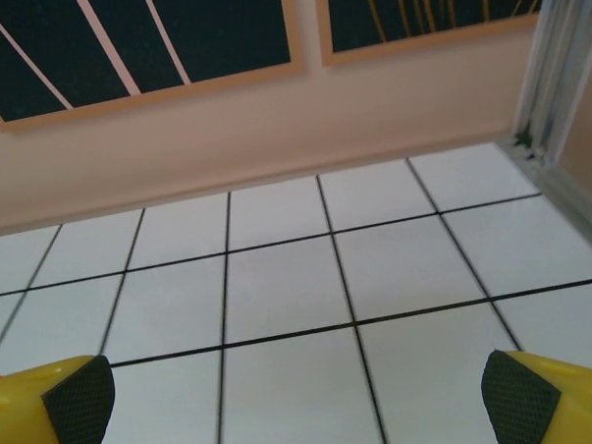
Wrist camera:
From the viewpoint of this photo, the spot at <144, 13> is 0.354 m away.
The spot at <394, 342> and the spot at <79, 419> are 0.228 m apart.
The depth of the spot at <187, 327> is 0.307 m.
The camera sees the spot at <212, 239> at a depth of 0.382 m.
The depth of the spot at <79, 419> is 0.079 m.
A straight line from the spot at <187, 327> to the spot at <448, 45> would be 0.371 m long.
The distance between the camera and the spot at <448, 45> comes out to 0.400 m.
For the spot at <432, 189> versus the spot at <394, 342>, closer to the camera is the spot at <394, 342>.
